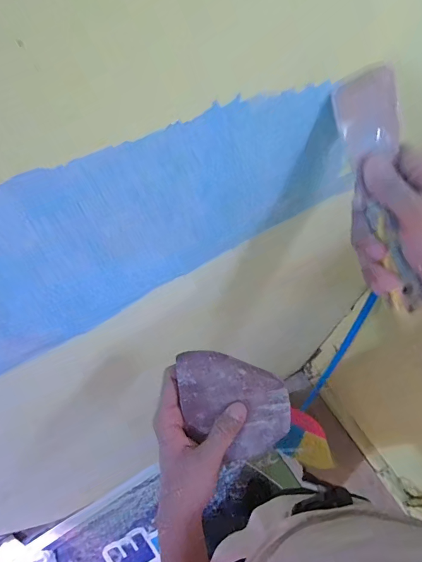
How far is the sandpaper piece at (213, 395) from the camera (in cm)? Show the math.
Opposite edges: (179, 404), (290, 404)
Physical size ≈ 10.2 cm
Apparent size = 290 - 179 = 111 px
Focal length ≈ 370 px
Distance from the camera = focal length × physical size / apparent size = 370 × 10.2 / 111 = 34.0 cm
